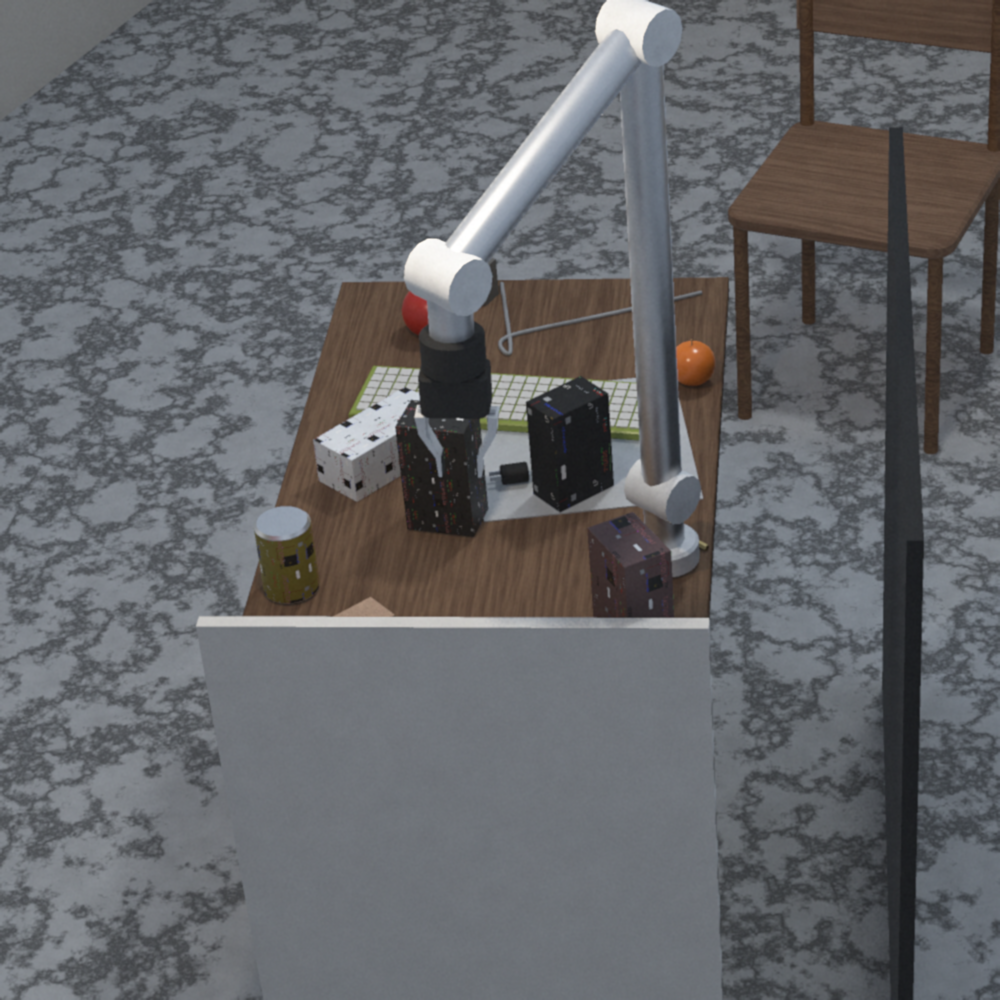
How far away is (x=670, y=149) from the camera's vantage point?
19.886ft

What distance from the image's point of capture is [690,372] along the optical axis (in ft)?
12.060

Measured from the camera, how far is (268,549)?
10.858 ft

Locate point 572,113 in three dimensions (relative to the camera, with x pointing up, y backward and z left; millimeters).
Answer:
(433, -2893, -81)

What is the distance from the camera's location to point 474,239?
2859 millimetres

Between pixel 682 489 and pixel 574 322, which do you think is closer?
pixel 682 489

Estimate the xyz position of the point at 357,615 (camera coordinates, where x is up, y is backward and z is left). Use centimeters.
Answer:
(-14.6, -325.8, 18.0)

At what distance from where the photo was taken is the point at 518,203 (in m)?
2.875

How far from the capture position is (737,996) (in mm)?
3839

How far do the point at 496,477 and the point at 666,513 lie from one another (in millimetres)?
340

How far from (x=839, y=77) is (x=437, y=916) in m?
3.436

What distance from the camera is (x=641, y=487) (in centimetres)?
329.3

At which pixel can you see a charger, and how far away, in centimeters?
(511,473), 352.7 centimeters

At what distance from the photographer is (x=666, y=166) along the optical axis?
3.033 m

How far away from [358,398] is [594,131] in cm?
258.4

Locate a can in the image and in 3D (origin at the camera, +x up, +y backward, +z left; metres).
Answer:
(286,555), at (-0.071, -3.310, 0.274)

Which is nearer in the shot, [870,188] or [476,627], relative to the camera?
[476,627]

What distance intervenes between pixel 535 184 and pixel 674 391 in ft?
1.414

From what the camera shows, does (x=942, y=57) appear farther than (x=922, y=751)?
Yes
